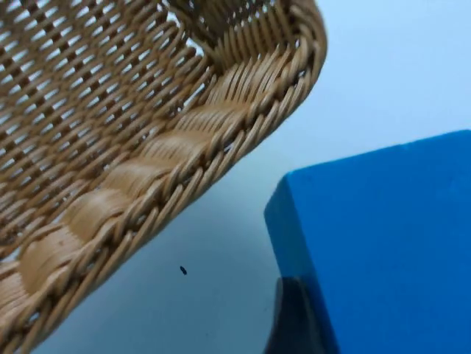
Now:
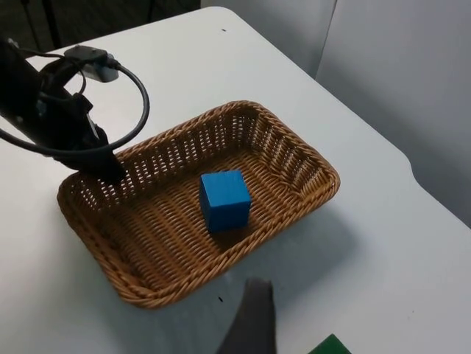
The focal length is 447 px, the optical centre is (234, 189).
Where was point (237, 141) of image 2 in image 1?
out of view
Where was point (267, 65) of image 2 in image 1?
out of view
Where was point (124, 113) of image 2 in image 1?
out of view
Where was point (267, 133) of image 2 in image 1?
out of view
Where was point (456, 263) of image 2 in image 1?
out of view
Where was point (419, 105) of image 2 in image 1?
out of view
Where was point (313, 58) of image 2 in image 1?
out of view
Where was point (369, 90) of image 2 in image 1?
out of view
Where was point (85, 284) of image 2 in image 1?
out of view
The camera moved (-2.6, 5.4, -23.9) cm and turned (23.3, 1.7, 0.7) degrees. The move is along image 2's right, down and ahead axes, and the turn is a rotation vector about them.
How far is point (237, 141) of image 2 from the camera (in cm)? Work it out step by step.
Same point in image 1: out of view, so can't triangulate
Depth by eye ≈ 64.5 cm
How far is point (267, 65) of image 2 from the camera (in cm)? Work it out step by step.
Same point in image 1: out of view, so can't triangulate
Depth by eye ≈ 79.1 cm
